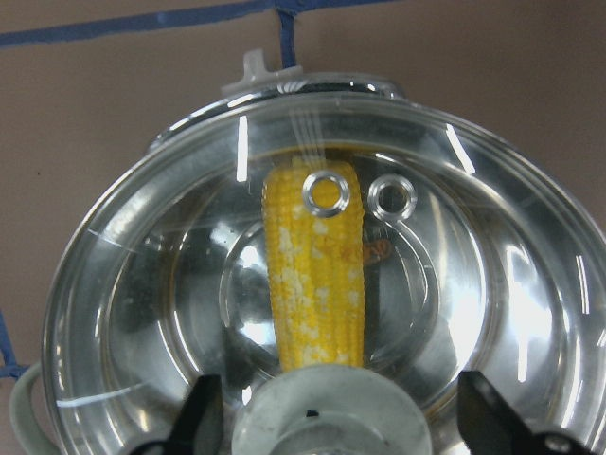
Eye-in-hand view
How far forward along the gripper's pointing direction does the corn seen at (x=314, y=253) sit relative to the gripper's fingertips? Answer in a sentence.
Along the gripper's pointing direction, the corn seen at (x=314, y=253) lies ahead of the fingertips by 5.1 centimetres.
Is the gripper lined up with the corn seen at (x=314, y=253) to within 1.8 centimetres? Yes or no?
no
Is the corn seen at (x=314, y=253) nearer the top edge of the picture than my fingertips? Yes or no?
Yes.
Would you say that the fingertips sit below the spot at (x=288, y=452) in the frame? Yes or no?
No.
